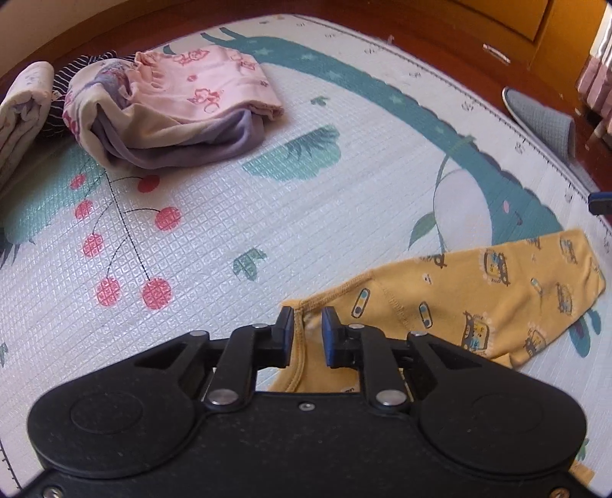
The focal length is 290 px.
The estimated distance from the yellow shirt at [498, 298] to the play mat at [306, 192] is 18.4 centimetres.
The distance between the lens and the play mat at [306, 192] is 23.5 centimetres.
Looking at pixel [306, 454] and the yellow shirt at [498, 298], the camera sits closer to pixel [306, 454].
